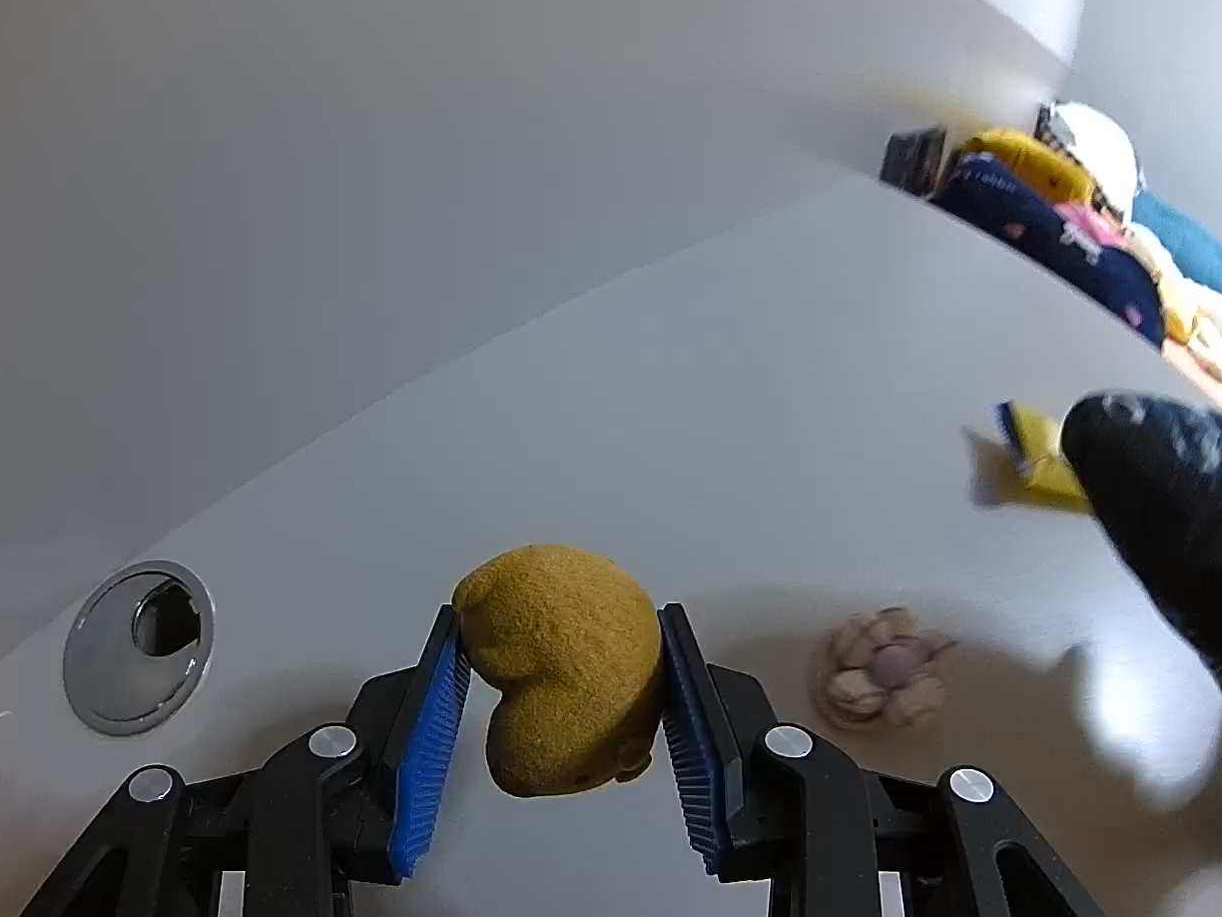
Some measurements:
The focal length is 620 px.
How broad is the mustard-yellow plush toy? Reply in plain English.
Side to side, the width of the mustard-yellow plush toy is about 3.0 cm.
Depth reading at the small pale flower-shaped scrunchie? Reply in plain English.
The scene depth at the small pale flower-shaped scrunchie is 16.3 cm.
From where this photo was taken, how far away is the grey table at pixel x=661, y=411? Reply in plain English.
From the viewpoint of this photo, the grey table is 23.9 cm away.
